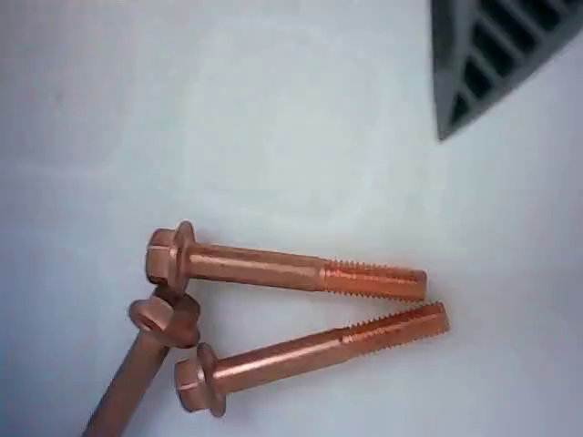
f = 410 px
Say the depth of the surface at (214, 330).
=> Around 22.7 cm.
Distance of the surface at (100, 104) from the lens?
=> Around 22.8 cm.
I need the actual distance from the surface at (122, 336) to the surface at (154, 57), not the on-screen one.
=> Around 15.4 cm.
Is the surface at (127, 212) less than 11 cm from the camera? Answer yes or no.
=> No.
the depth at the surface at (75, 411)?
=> Around 22.2 cm.
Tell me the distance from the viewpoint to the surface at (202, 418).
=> Around 22.6 cm.
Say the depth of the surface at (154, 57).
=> Around 23.0 cm.
